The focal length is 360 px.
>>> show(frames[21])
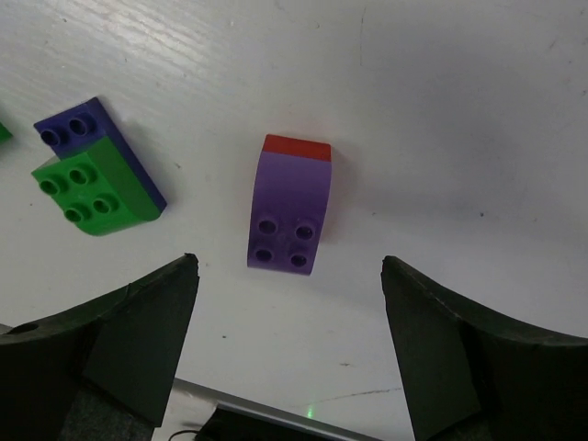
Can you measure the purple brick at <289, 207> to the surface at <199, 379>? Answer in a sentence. The distance separating the purple brick at <289, 207> and the surface at <199, 379> is roughly 22.2 centimeters.
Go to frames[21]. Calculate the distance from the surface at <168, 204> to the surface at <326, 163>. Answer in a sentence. The distance separating the surface at <168, 204> and the surface at <326, 163> is roughly 9.4 centimeters.
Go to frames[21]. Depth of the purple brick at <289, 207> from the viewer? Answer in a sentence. The purple brick at <289, 207> lies at roughly 15.1 centimeters from the camera.
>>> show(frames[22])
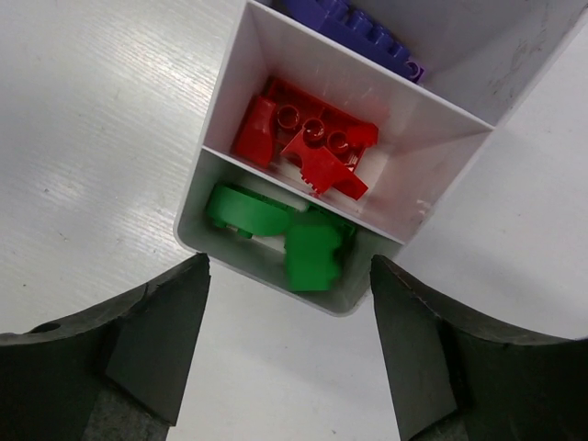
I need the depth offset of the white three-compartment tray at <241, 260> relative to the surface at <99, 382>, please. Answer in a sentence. The camera's distance to the white three-compartment tray at <241, 260> is greater than its distance to the surface at <99, 382> by 11.4 centimeters.
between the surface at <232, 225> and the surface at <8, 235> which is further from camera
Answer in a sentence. Of the surface at <232, 225> and the surface at <8, 235>, the one sitting further away is the surface at <8, 235>.
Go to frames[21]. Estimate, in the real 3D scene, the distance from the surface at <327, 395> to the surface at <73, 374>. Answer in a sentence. Measured point to point, the surface at <327, 395> and the surface at <73, 374> are 27.6 centimeters apart.
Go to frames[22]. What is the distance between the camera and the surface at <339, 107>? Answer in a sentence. The surface at <339, 107> appears at a camera distance of 19.8 centimeters.
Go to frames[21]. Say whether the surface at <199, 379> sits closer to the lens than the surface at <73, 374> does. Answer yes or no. no
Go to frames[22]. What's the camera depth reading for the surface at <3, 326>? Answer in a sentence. From where the picture was taken, the surface at <3, 326> is about 24.3 centimeters away.
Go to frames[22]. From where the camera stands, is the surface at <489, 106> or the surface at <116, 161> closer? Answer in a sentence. From the camera's viewpoint, the closer of the surface at <489, 106> and the surface at <116, 161> is the surface at <489, 106>.
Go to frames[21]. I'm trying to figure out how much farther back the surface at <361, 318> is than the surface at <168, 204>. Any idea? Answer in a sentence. The surface at <361, 318> sits deeper in the scene than the surface at <168, 204>, by 4.9 centimeters.
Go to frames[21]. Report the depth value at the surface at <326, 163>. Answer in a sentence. The surface at <326, 163> has a depth from the camera of 16.1 centimeters.
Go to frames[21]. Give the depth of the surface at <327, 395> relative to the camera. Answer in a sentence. The estimated depth of the surface at <327, 395> from the camera is 30.8 centimeters.
